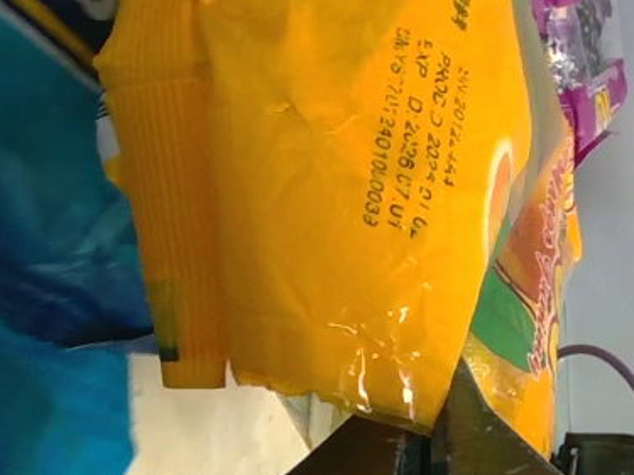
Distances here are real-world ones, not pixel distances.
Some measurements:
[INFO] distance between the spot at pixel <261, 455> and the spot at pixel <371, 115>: 0.205 m
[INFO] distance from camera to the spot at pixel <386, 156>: 0.100 m
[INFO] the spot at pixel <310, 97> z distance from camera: 0.100 m
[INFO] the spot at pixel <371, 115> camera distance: 0.101 m
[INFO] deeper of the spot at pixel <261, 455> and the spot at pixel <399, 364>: the spot at pixel <261, 455>
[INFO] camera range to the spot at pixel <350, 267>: 0.098 m
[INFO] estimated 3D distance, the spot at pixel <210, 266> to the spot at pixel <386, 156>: 0.030 m
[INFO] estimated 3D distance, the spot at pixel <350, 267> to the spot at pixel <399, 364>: 0.015 m
